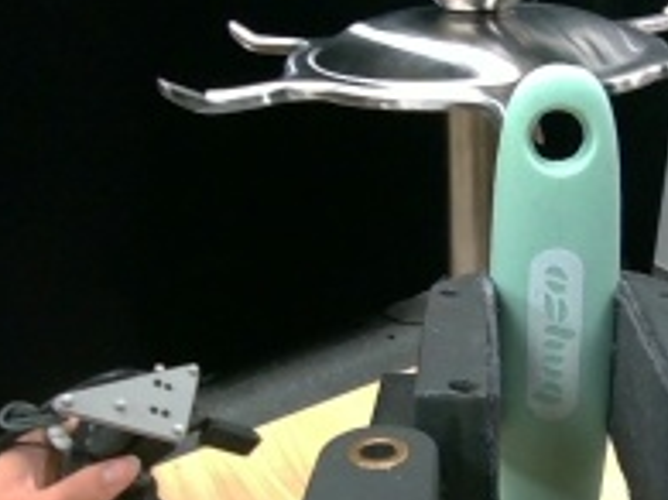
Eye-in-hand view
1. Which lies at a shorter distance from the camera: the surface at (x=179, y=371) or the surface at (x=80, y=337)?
The surface at (x=179, y=371)
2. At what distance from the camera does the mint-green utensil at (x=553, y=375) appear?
3.9 inches
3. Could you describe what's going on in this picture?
A dark gripper holds a mint-green handle upright, with a shiny metal piece with curved prongs behind its top. At the lower left, someone's hand is near a small device with a grey triangular plate and black cables. A light wooden surface shows at the bottom, and much of the background is black.
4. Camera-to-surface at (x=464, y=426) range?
2.9 inches
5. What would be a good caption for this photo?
A robot-style gripper clasps a mint-green handle while a hand reaches in from the corner.
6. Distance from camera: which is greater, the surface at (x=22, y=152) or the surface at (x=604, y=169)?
The surface at (x=22, y=152)
